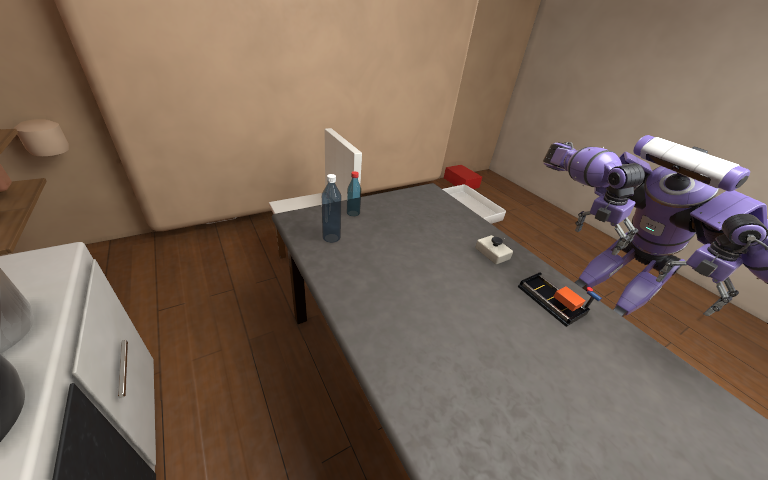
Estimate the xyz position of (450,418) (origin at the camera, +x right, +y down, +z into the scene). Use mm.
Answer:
(174, 467, 829)

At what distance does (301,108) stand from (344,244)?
1.41 metres

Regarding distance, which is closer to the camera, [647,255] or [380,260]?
[380,260]

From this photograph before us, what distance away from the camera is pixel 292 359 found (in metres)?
1.72

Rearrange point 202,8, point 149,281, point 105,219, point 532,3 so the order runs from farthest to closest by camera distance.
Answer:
point 532,3
point 105,219
point 149,281
point 202,8

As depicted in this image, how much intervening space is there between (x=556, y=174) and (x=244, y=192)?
309.7 cm

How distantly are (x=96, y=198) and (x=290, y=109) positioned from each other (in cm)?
145.5

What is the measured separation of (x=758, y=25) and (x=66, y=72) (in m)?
4.20

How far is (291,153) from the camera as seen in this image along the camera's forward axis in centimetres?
245.1

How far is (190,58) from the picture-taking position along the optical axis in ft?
6.01

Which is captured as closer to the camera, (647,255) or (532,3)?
(647,255)

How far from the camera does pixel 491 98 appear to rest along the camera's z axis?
350.0 cm

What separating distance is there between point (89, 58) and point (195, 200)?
93.3cm

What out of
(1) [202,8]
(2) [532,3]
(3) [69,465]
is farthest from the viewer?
(2) [532,3]

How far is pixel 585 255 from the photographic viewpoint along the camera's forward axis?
2.79 metres

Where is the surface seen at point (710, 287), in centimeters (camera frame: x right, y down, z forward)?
(260.9, 38.0, 253.1)

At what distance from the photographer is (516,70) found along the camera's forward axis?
3.46 metres

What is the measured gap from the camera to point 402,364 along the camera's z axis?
0.94 metres

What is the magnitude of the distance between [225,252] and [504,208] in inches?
105.44

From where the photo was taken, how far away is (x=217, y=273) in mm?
2188

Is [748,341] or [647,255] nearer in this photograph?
[647,255]

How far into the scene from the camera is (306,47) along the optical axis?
210.1 cm

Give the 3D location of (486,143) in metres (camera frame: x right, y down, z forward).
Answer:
(1.251, -1.178, 3.867)
